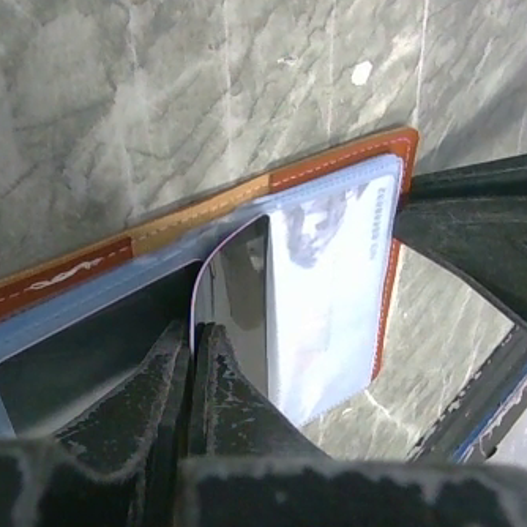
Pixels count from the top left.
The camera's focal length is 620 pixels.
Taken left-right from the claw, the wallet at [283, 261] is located 1.5 cm to the right.
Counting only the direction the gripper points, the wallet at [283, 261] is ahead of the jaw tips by 3.1 cm.
